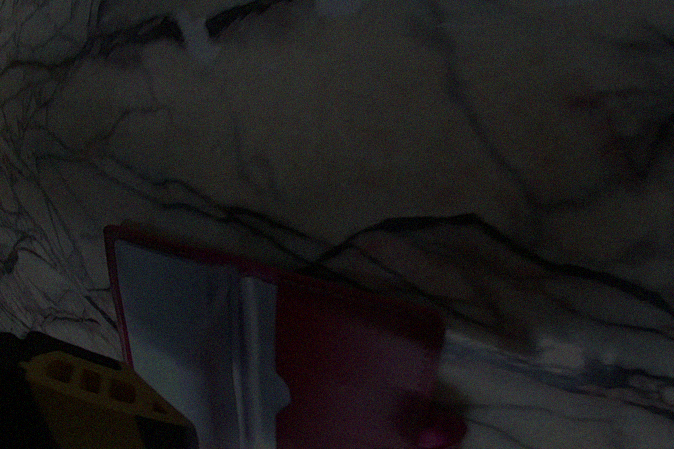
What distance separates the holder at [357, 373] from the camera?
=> 135 millimetres
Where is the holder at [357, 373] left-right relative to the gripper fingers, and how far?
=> 7 millimetres right
